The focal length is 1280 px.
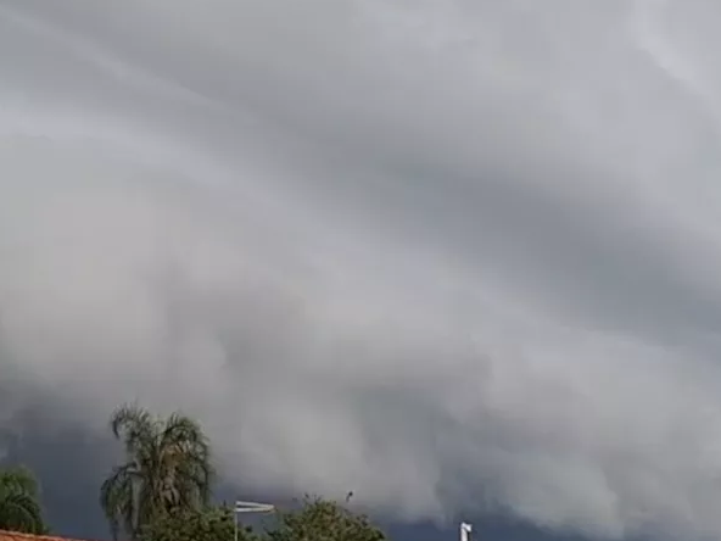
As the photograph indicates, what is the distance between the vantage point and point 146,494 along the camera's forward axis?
48.4m

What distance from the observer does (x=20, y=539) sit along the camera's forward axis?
79.7ft

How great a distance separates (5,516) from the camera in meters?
39.8

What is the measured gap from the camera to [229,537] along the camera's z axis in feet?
128

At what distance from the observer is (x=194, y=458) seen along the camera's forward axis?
48753 mm

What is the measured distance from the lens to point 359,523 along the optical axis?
1616 inches

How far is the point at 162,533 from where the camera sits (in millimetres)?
41028

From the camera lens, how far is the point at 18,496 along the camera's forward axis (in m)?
40.2

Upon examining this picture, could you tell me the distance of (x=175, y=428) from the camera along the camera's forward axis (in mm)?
48776

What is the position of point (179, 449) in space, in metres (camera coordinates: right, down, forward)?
(-6.92, 6.82, 48.66)
